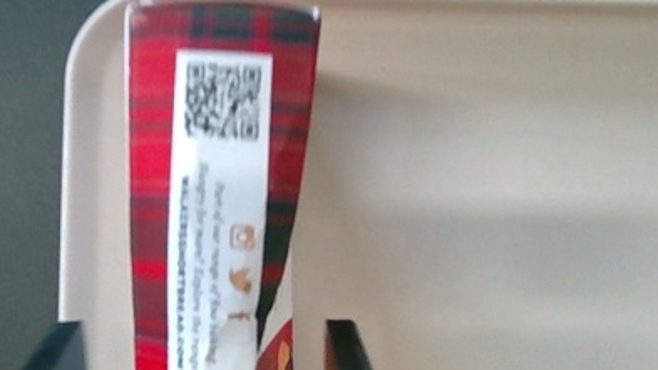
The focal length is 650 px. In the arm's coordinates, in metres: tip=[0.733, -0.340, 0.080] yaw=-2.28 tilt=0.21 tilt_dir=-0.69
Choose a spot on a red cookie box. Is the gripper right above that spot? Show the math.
Red cookie box: pixel (216, 277)
Where the gripper would land: (197, 340)
Error right in the picture ~ 0.007 m
Error up in the picture ~ 0.023 m
Picture right, in the arm's axes = (cos(yaw), sin(yaw)) = (cos(-2.28), sin(-2.28)) = (-0.651, -0.759)
Picture up, in the arm's axes = (-sin(yaw), cos(yaw)) = (0.759, -0.651)
Move = error right * picture right + error up * picture up = 0.007 * (-0.651, -0.759) + 0.023 * (0.759, -0.651) = (0.013, -0.020) m
Target = tip + move = (0.733, -0.340) + (0.013, -0.020) = (0.746, -0.360) m
Distance to move = sqrt(0.013**2 + (-0.020)**2) = 0.024 m
Lined up (within 0.02 m)? 0.024 >= 0.02, so no
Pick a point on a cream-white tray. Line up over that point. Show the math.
Cream-white tray: pixel (543, 226)
Where the gripper would land: (197, 340)
Error right in the picture ~ 0.121 m
Error up in the picture ~ 0.019 m
Picture right, in the arm's axes = (cos(yaw), sin(yaw)) = (cos(-2.28), sin(-2.28)) = (-0.651, -0.759)
Picture up, in the arm's axes = (-sin(yaw), cos(yaw)) = (0.759, -0.651)
Move = error right * picture right + error up * picture up = 0.121 * (-0.651, -0.759) + 0.019 * (0.759, -0.651) = (-0.064, -0.104) m
Target = tip + move = (0.733, -0.340) + (-0.064, -0.104) = (0.669, -0.444) m
Distance to move = sqrt((-0.064)**2 + (-0.104)**2) = 0.122 m
Lined up to begin with (within 0.02 m)? 0.122 >= 0.02, so no
